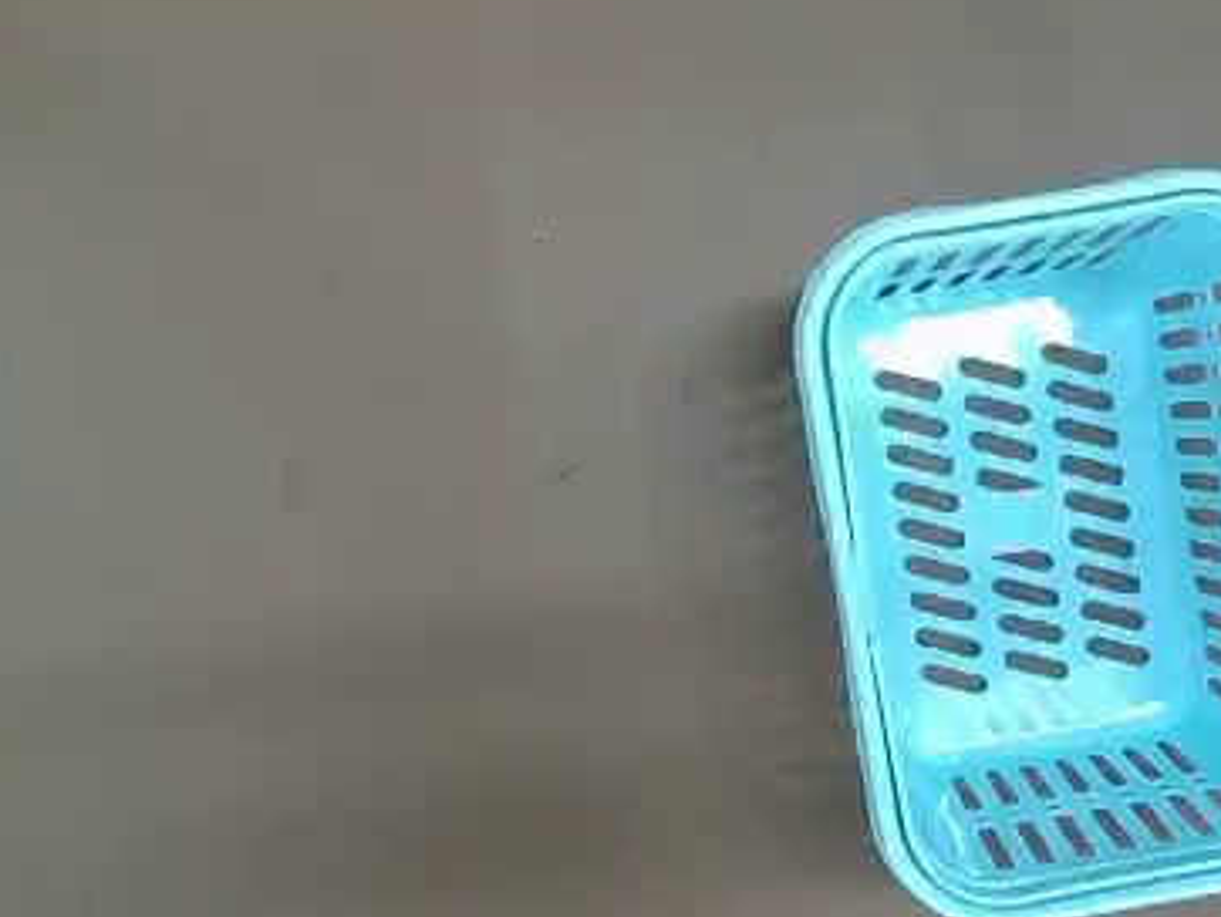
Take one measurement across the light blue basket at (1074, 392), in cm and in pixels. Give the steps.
Real span ≈ 27.2 cm
Edge pixels: (1040, 196), (1155, 901)
Span in the image = √((1155 − 1040)² + (901 − 196)²) = 714 px
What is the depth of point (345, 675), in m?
0.638
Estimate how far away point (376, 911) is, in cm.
64.5
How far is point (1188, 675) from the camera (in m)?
0.637
